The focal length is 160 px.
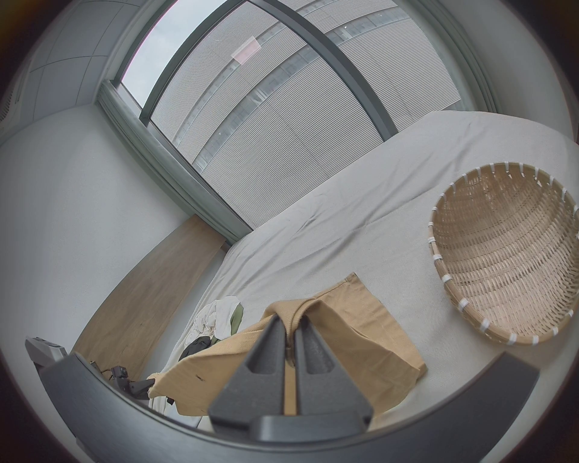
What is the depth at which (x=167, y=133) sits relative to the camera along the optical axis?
1073 mm

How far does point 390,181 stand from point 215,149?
1.268 meters

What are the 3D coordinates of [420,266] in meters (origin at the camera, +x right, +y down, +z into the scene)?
(0.233, 0.061, 0.222)

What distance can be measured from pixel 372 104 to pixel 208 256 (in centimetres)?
162.4

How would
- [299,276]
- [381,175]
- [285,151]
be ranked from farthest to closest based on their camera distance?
1. [285,151]
2. [381,175]
3. [299,276]

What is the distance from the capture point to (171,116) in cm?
98.4

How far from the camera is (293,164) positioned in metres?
1.097

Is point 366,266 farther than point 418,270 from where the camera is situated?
Yes

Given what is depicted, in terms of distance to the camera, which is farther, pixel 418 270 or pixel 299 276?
pixel 299 276

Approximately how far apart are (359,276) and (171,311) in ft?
3.558

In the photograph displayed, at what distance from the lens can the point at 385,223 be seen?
359 mm

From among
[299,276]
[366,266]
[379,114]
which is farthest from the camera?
[379,114]

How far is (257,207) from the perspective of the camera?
1.320 metres

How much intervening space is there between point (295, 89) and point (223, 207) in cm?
106.7

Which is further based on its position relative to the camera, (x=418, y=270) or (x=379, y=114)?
(x=379, y=114)

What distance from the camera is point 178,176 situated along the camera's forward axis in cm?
108.3

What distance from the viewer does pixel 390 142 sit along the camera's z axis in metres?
0.708

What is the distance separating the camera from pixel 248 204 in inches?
52.27

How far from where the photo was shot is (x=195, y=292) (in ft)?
3.346

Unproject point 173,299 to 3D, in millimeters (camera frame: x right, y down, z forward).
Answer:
(-752, 439, 827)

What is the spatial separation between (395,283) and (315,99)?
1.158 metres

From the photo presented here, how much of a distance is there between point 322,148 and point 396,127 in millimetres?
532

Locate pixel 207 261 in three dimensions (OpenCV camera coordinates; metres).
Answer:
(-0.665, 0.240, 1.174)
